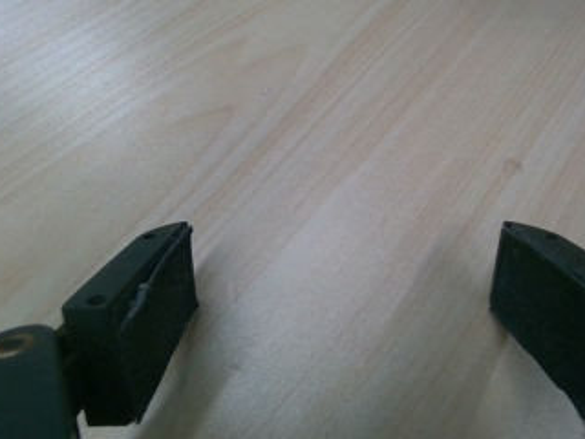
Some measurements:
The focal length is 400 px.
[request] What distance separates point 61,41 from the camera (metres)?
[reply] Around 0.161 metres.
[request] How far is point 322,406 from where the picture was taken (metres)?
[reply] Around 0.094 metres.
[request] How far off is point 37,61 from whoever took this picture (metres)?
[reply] Around 0.155 metres.
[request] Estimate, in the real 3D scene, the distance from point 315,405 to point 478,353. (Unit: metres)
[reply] Around 0.043 metres.
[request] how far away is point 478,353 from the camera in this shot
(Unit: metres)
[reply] Around 0.098 metres.
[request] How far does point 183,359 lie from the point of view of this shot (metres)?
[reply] Around 0.101 metres.
